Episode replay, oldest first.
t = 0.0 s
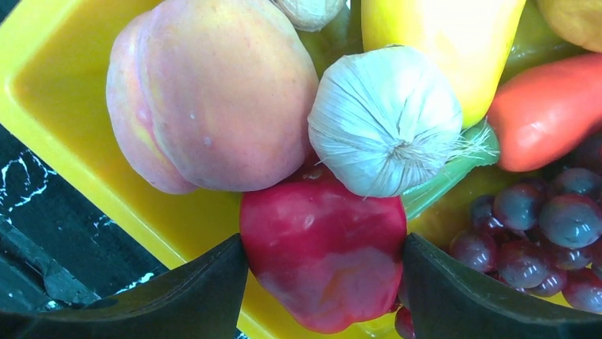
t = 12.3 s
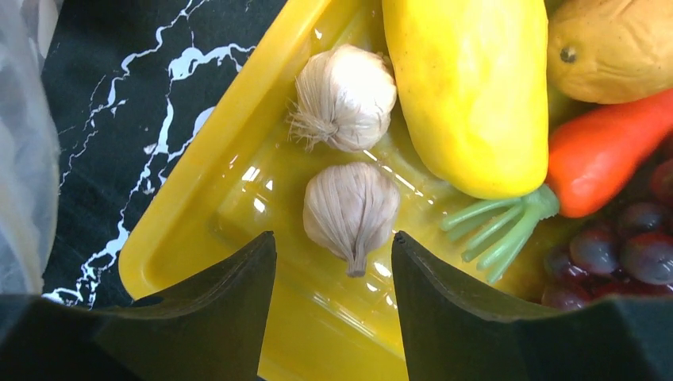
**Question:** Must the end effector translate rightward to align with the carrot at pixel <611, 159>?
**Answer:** Yes

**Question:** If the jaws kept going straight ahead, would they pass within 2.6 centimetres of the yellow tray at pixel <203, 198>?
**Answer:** No

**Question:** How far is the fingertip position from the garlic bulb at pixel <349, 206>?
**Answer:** 1.8 centimetres

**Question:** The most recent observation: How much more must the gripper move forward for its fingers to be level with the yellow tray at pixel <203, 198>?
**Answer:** 0.9 centimetres

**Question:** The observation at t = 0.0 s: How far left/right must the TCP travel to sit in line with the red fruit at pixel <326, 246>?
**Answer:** 0.7 centimetres to the right

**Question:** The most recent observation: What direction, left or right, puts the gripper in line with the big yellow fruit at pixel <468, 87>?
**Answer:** Right

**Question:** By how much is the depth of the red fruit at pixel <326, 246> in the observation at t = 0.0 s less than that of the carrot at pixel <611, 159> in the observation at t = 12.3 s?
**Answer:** 2.9 centimetres

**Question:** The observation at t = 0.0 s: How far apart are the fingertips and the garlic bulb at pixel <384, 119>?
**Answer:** 6.6 centimetres

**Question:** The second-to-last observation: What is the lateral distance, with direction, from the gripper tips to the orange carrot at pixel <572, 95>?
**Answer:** 10.7 centimetres to the right

